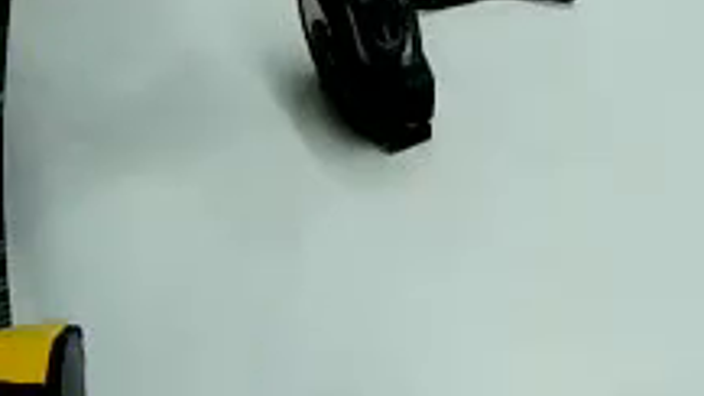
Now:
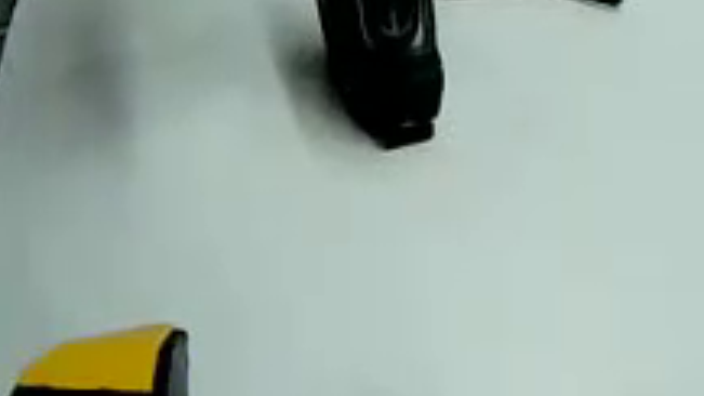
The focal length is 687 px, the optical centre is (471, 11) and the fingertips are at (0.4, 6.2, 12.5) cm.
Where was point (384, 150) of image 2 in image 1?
[388, 157]
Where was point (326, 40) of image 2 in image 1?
[316, 63]
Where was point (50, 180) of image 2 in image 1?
[64, 226]
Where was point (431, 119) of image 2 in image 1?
[428, 120]
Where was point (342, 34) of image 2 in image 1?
[335, 54]
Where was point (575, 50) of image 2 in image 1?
[546, 50]
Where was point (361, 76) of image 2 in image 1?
[359, 89]
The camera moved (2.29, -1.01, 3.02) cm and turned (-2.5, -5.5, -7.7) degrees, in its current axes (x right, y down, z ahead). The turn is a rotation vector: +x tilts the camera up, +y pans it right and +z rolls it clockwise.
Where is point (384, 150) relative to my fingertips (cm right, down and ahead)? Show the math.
In image 1: (388, 157)
Lens distortion: small
With the camera's turn undone = (388, 157) rotated by (2.5, 5.5, 7.7) degrees = (438, 117)
Shift in x = 438 - 384 = 54 px
Pixels from centre = 438 - 471 = -33 px
Depth = (focal length · move right - pixels from centre · move ahead) / shift = (687 · 2.29 - (-33) · 3.02) / 54 = (1573.23 - (-99.66)) / 54 = 1672.89 / 54 = 31.0 cm
Right of the camera ≈ -4.0 cm
Down from the camera ≈ 6.4 cm
From the fingertips = (right, down, depth) - fingertips = (-4.0, 6.4, 31.0) - (0.4, 6.2, 12.5) = (-4.4, 0.2, 18.5) cm
Is that point where the fingertips would close? no
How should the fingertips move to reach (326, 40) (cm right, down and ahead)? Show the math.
In image 1: (316, 63)
Lens distortion: small
With the camera's turn undone = (316, 63) rotated by (2.5, 5.5, 7.7) degrees = (381, 16)
Shift in x = 381 - 326 = 55 px
Pixels from centre = 381 - 471 = -90 px
Depth = (focal length · move right - pixels from centre · move ahead) / shift = (687 · 2.29 - (-90) · 3.02) / 55 = (1573.23 - (-271.8)) / 55 = 1845.03 / 55 = 33.5 cm
Right of the camera ≈ -7.2 cm
Down from the camera ≈ 1.5 cm
From the fingertips = (right, down, depth) - fingertips = (-7.2, 1.5, 33.5) - (0.4, 6.2, 12.5) = (-7.6, -4.7, 21.0) cm
Is that point where the fingertips would close? no
